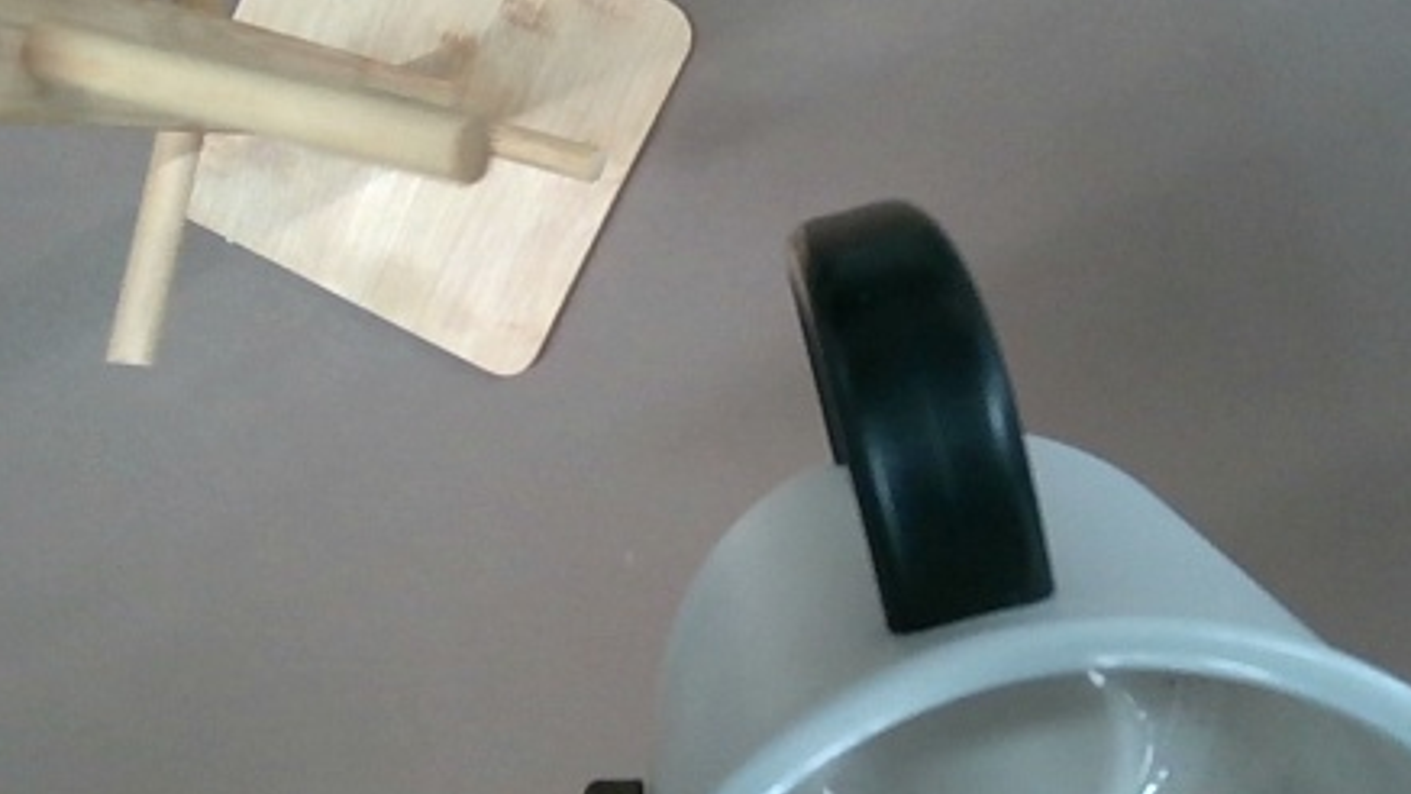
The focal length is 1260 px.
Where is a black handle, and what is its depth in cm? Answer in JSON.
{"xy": [931, 411], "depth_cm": 10.9}
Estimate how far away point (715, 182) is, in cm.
50.0
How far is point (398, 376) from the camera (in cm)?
51.6
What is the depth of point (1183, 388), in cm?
51.6
